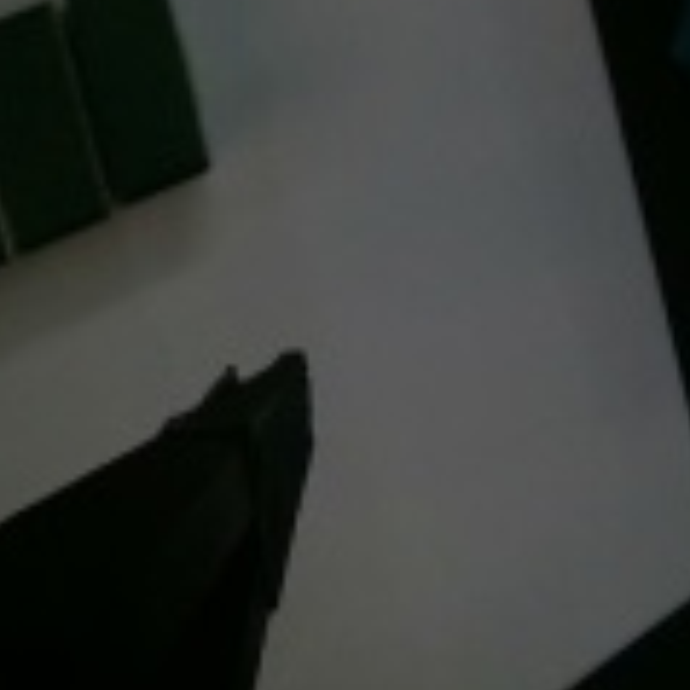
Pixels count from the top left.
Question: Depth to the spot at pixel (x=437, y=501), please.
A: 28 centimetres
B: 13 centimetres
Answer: A

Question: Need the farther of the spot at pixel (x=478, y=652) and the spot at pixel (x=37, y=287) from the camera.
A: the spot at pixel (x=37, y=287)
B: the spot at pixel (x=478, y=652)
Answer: B

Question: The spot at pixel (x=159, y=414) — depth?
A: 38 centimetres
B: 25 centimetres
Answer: B

